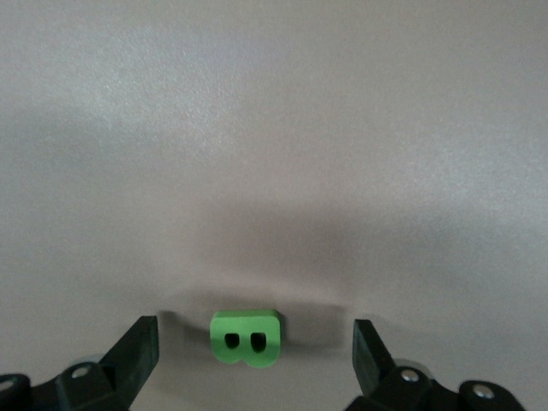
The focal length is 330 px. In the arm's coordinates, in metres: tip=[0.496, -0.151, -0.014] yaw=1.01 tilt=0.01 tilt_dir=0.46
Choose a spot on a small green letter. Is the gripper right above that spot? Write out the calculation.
Small green letter: at (248, 336)
Going straight down, the gripper lands at: (255, 334)
Gap right in the picture ≈ -0.001 m
Gap up in the picture ≈ 0.008 m
Picture right, in the arm's axes = (cos(yaw), sin(yaw)) = (cos(1.01), sin(1.01)) = (0.532, 0.847)
Picture up, in the arm's axes = (-sin(yaw), cos(yaw)) = (-0.847, 0.532)
Move = gap right * picture right + gap up * picture up = -0.001 * (0.532, 0.847) + 0.008 * (-0.847, 0.532) = (-0.007, 0.003) m
Target = tip + move = (0.496, -0.151) + (-0.007, 0.003) = (0.489, -0.148) m
Length of the move = sqrt((-0.007)^2 + 0.003^2) = 0.008 m
Lined up (within 0.02 m)? 0.008 < 0.02, so yes
